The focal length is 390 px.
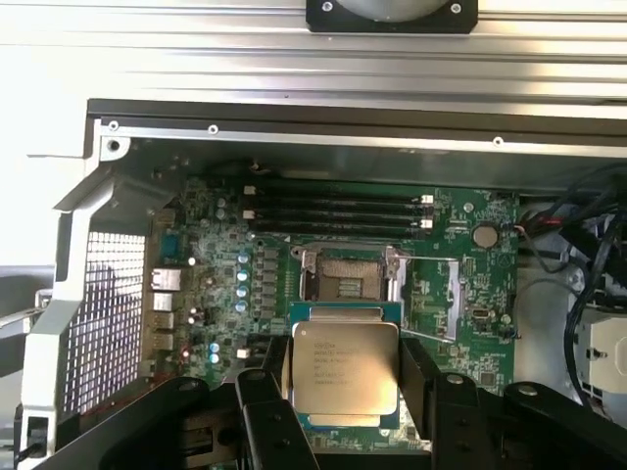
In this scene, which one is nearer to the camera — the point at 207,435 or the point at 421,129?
the point at 207,435

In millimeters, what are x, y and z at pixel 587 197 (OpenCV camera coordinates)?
(229, -35, 319)

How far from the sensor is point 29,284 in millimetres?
355

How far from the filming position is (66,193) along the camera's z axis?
194 millimetres

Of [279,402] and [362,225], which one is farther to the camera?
[362,225]

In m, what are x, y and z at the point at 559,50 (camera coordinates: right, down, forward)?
(0.232, -0.178, 0.358)

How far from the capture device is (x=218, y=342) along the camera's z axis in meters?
0.34

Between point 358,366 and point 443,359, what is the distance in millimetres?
220

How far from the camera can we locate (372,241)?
335 millimetres

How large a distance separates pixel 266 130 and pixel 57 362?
0.504ft

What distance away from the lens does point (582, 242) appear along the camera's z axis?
0.32 m

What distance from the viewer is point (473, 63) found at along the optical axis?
1.183ft

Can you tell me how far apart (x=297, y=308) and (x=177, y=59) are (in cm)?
32.2

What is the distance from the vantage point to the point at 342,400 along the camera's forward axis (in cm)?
13.9

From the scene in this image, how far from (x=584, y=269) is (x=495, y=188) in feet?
0.34

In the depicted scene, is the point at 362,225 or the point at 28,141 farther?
the point at 362,225

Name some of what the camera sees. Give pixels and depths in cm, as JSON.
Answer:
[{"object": "cpu", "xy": [346, 370], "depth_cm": 14.0}]

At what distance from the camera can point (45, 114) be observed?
19.1 cm
